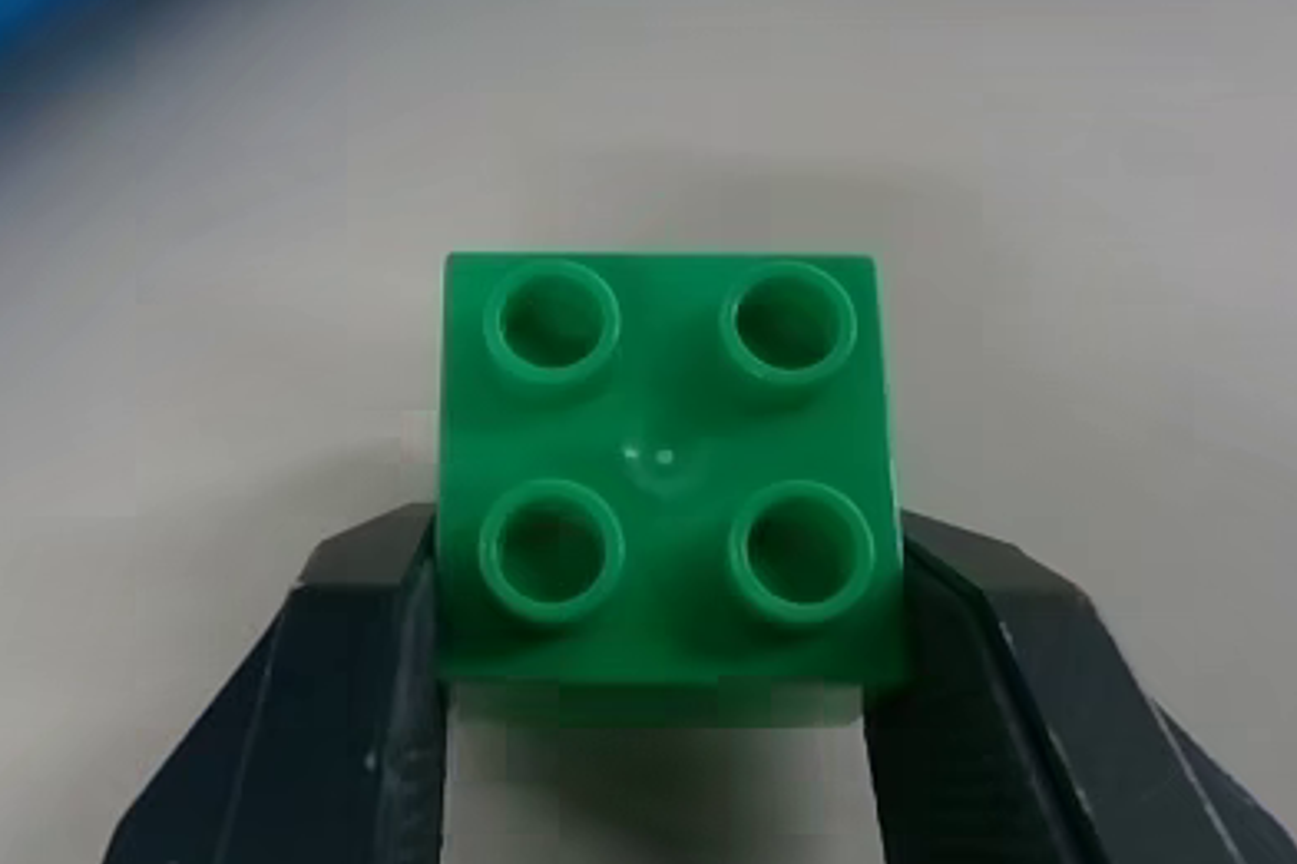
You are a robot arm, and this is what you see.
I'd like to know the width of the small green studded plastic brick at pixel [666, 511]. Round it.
3cm.
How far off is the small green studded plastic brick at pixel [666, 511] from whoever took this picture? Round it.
9cm.
